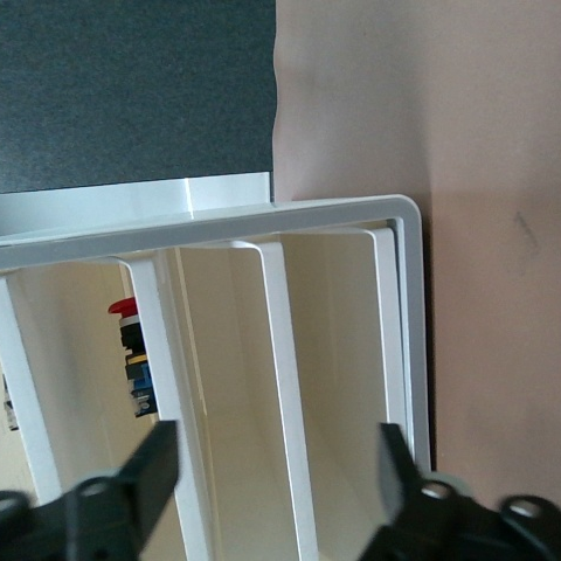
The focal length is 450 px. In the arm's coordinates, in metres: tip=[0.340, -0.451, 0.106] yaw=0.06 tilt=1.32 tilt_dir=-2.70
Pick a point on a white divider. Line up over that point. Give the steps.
White divider: pixel (235, 316)
Spot straight below the gripper: (537, 396)
Gap right in the picture ≈ -0.384 m
Gap up in the picture ≈ -0.156 m, after correcting for the viewing angle (in raw pixels, the point is above the landing spot)
Picture right, in the arm's axes = (cos(yaw), sin(yaw)) = (cos(0.06), sin(0.06)) = (0.998, 0.060)
Picture up, in the arm's axes = (-sin(yaw), cos(yaw)) = (-0.060, 0.998)
Move = gap right × picture right + gap up × picture up = -0.384 × (0.998, 0.060) + (-0.156) × (-0.060, 0.998) = (-0.374, -0.179) m
Target = tip + move = (0.340, -0.451) + (-0.374, -0.179) = (-0.034, -0.630) m
Distance to move = √((-0.374)² + (-0.179)²) = 0.415 m
Lined up to begin with (within 0.02 m)? 0.415 ≥ 0.02, so no
